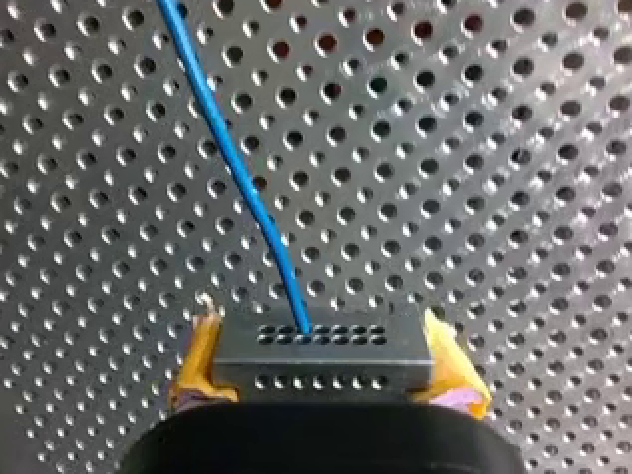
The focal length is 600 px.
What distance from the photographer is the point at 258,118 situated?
272 mm

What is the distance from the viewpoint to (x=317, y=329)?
0.120 metres

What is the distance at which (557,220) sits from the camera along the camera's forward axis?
0.282 m

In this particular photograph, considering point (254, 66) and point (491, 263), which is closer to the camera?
point (254, 66)

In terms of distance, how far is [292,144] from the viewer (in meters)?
0.279

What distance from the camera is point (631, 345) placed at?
309 mm

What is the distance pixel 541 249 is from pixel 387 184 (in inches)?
3.27

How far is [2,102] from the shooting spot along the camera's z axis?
0.281 meters

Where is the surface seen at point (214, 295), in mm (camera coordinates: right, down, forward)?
(-54, 31, 316)

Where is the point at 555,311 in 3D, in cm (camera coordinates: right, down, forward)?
(12.1, 3.8, 30.4)

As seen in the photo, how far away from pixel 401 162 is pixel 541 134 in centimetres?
6.2

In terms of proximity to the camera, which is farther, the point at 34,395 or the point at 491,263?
the point at 34,395

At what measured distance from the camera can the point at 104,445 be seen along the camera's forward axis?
1.220ft

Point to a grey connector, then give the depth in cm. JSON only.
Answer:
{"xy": [323, 363], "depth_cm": 11.0}

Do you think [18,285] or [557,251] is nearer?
[557,251]

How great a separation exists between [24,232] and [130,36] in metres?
0.118

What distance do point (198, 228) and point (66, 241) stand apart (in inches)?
2.78

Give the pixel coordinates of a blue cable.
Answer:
[232, 156]

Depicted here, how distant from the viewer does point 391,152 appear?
0.274 metres
